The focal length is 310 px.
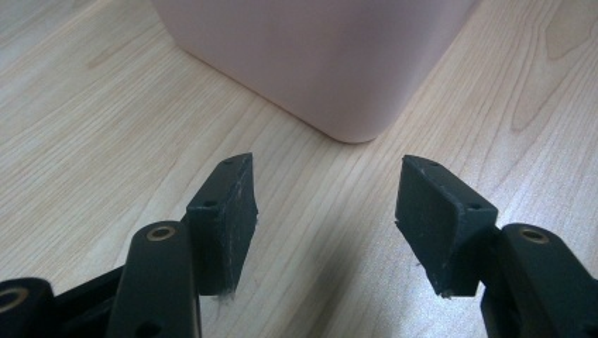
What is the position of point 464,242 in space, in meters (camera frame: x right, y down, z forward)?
(0.040, 0.018, 0.073)

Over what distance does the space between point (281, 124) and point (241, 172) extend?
0.075 metres

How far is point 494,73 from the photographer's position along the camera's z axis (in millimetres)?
172

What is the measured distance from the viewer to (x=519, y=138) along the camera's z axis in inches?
6.07

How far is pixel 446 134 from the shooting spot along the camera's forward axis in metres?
0.157

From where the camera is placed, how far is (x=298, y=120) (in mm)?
164

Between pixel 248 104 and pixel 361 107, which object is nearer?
pixel 361 107

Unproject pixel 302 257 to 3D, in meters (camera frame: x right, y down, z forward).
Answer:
(0.001, 0.038, 0.134)

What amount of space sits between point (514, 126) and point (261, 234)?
5.50 inches

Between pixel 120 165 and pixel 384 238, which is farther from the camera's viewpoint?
pixel 120 165

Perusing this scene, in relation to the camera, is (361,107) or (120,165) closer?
(361,107)

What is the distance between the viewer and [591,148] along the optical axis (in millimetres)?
150

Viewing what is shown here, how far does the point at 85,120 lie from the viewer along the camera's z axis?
16.9 cm

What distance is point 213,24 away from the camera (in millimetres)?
141

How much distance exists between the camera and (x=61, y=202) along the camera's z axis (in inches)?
5.87

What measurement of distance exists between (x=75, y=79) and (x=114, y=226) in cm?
10.2

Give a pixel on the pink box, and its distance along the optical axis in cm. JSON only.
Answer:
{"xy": [318, 57], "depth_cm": 11.4}

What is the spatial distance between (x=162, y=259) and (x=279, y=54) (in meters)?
0.095
